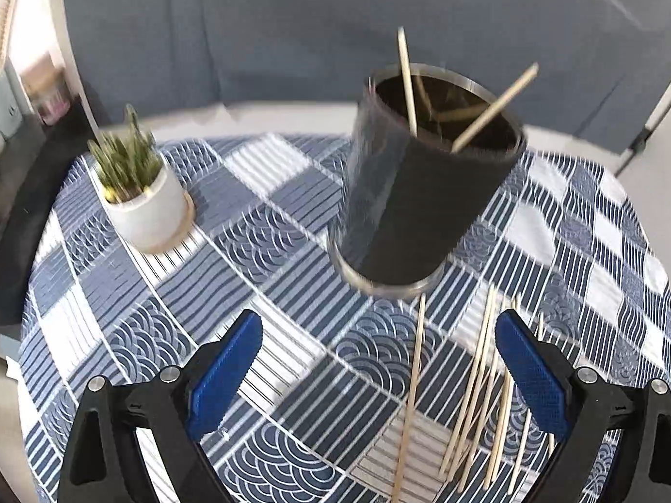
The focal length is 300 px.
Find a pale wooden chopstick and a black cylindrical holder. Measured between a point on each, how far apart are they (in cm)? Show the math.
Pale wooden chopstick: at (422, 302), depth ≈ 26.3 cm
Black cylindrical holder: at (411, 197), depth ≈ 16.5 cm
Gap in the image plane ≈ 8.7 cm
Depth gap = 26.3 - 16.5 = 9.8 cm
Distance = sqrt(gap in the image plane^2 + depth gap^2) = sqrt(8.7^2 + 9.8^2) = 13.1 cm
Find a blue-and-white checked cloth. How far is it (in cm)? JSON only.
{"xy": [304, 448], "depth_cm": 17.1}
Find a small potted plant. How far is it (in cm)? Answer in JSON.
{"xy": [148, 206], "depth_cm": 18.4}
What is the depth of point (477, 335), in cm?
25.4
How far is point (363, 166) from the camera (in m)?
0.174
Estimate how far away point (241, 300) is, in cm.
22.7
